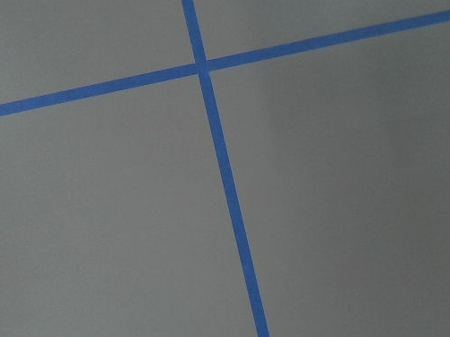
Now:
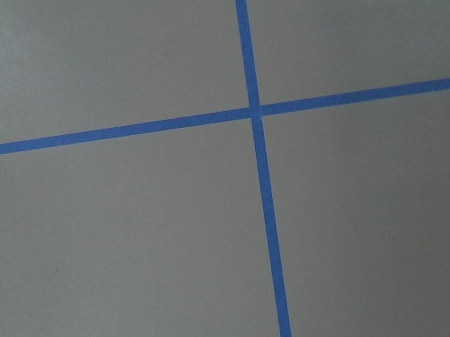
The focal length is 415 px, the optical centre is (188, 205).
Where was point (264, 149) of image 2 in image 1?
[215, 106]
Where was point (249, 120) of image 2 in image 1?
[196, 76]
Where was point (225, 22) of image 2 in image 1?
out of view
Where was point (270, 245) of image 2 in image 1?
[230, 207]
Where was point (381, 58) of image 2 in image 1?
[325, 5]
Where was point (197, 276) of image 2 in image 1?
[156, 248]
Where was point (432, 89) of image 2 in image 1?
[377, 34]
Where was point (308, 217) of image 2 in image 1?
[266, 174]
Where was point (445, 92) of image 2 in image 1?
[390, 36]
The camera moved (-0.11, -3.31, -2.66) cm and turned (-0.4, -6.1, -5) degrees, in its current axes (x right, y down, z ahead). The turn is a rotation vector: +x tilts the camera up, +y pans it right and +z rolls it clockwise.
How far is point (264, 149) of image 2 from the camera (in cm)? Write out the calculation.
In image 1: (215, 106)
Lens distortion: small
Without the rotation = (215, 106) rotated by (0.4, 6.1, 5) degrees = (269, 106)
Shift in y = 106 - 149 = -43 px
Pixels from centre = 106 - 205 = -99 px
Depth = (focal length × move down - pixels from centre × move ahead) / shift = (415 × (-3.31) - (-99) × (-2.66)) / (-43) = (-1373.65 - 263.34) / (-43) = -1636.99 / (-43) = 38.1 cm
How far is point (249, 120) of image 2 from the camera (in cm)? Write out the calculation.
In image 1: (196, 76)
Lens distortion: small
Without the rotation = (196, 76) rotated by (0.4, 6.1, 5) degrees = (252, 75)
Shift in y = 75 - 120 = -45 px
Pixels from centre = 75 - 205 = -130 px
Depth = (focal length × move down - pixels from centre × move ahead) / shift = (415 × (-3.31) - (-130) × (-2.66)) / (-45) = (-1373.65 - 345.8) / (-45) = -1719.45 / (-45) = 38.2 cm
